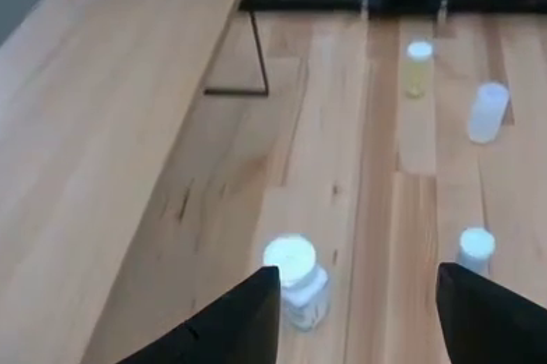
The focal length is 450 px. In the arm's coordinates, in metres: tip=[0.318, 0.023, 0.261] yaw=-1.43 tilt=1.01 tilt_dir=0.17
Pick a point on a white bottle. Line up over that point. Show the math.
White bottle: pixel (296, 276)
Going straight down, the gripper lands: below the picture
Offset right in the picture ≈ -0.034 m
Offset up in the picture ≈ 0.105 m
Picture right, in the arm's axes = (cos(yaw), sin(yaw)) = (cos(-1.43), sin(-1.43)) = (0.140, -0.990)
Picture up, in the arm's axes = (-sin(yaw), cos(yaw)) = (0.990, 0.140)
Move = offset right × picture right + offset up × picture up = -0.034 × (0.140, -0.990) + 0.105 × (0.990, 0.140) = (0.099, 0.048) m
New position = tip + move = (0.318, 0.023) + (0.099, 0.048) = (0.417, 0.071) m
Distance to move = √(0.099² + 0.048²) = 0.110 m
Lined up already (within 0.02 m)? 0.110 ≥ 0.02, so no
